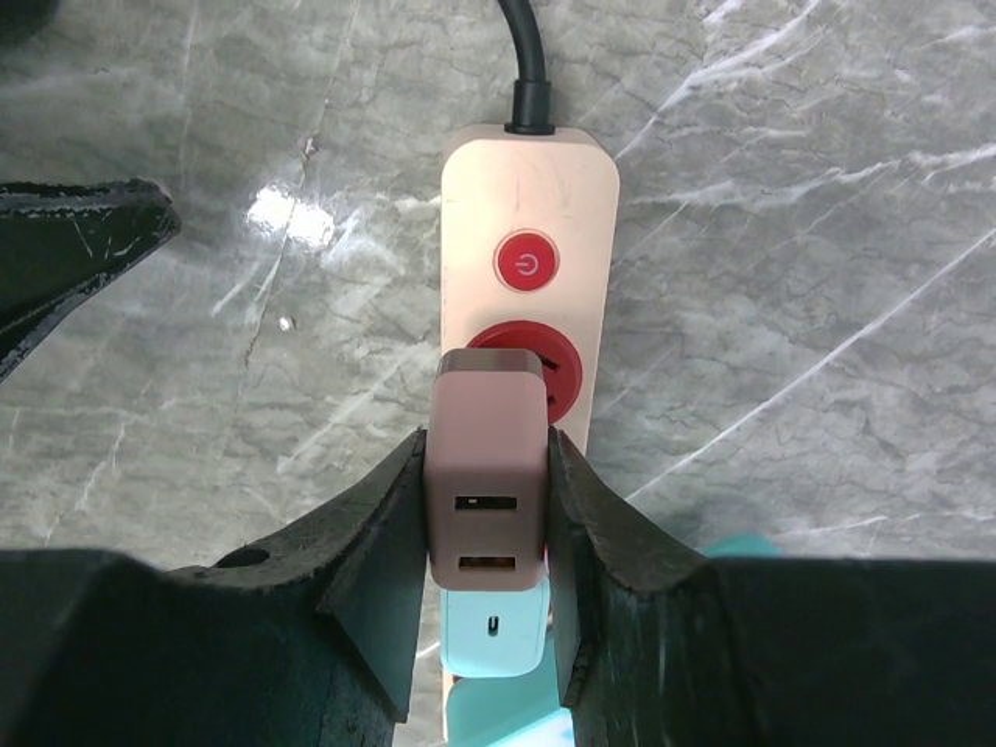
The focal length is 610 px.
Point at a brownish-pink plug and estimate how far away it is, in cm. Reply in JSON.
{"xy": [486, 422], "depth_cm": 13.0}
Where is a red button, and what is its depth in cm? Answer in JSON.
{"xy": [528, 262], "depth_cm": 16.1}
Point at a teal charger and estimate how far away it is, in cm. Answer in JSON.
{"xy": [495, 631], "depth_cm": 16.2}
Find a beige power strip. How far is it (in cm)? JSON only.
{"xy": [529, 187], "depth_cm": 15.4}
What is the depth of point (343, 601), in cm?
6.6
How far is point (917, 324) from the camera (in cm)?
21.0
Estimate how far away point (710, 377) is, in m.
0.216
